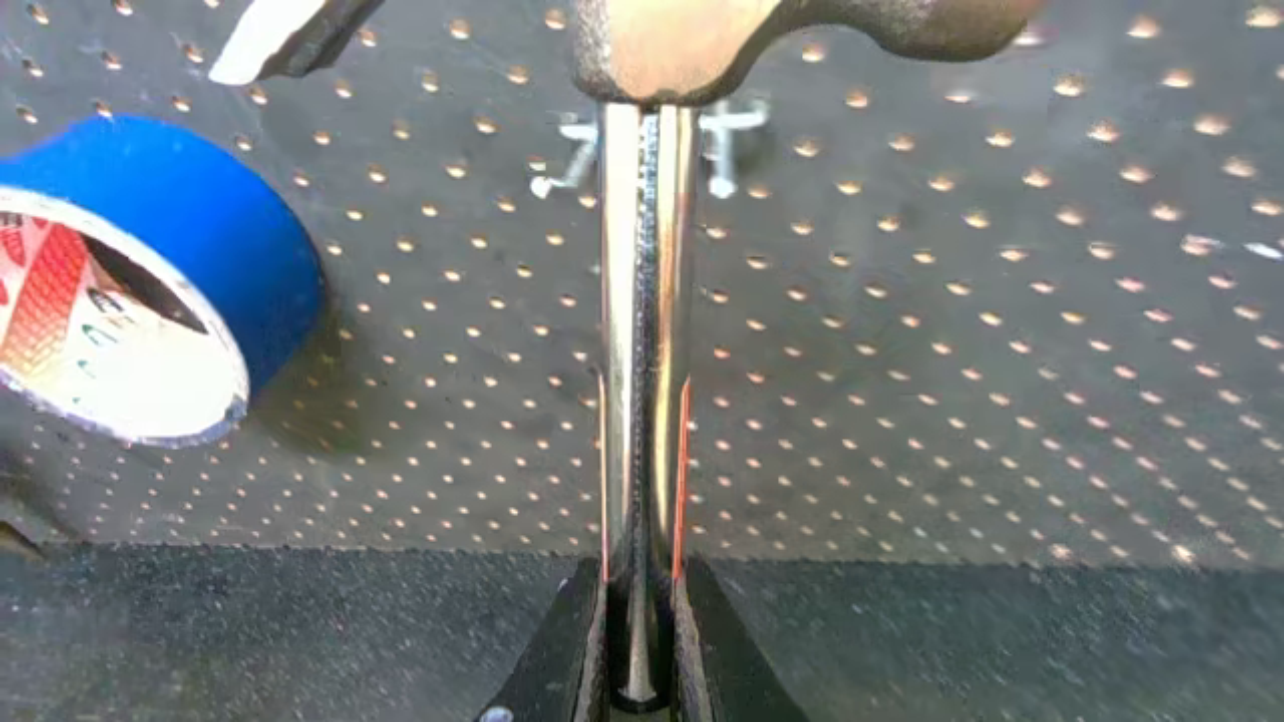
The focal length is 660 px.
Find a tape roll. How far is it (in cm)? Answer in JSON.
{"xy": [109, 199], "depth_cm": 16.9}
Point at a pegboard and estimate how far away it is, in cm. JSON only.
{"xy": [988, 368], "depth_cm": 23.3}
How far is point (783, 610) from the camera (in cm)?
31.8
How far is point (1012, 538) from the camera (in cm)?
30.4
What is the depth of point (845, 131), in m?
0.178
